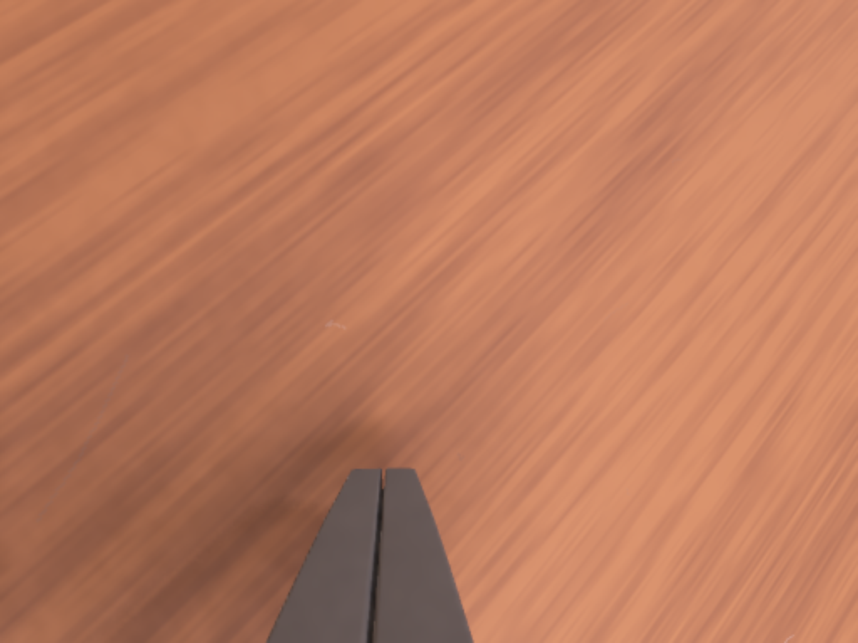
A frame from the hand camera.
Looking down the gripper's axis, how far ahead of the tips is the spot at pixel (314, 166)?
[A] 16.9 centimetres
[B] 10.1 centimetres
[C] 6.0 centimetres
[C]
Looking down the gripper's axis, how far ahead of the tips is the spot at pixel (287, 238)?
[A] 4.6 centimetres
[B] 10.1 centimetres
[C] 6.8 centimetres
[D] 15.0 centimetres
[A]
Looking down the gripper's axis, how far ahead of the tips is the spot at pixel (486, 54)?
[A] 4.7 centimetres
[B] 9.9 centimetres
[B]
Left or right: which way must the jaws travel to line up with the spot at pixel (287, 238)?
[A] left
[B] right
[A]
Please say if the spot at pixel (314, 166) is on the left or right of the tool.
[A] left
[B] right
[A]
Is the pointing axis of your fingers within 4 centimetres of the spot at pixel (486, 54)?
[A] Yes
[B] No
[B]
